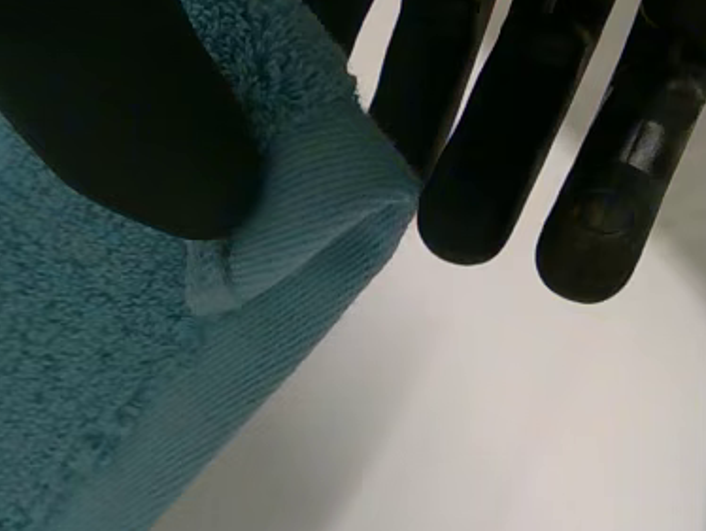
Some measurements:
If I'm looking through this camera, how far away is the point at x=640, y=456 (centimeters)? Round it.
approximately 41 centimetres

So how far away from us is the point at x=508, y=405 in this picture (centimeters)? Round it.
approximately 36 centimetres

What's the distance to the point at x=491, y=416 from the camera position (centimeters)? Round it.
approximately 34 centimetres

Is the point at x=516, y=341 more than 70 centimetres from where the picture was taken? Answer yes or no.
no

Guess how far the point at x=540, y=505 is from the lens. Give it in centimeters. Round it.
approximately 33 centimetres

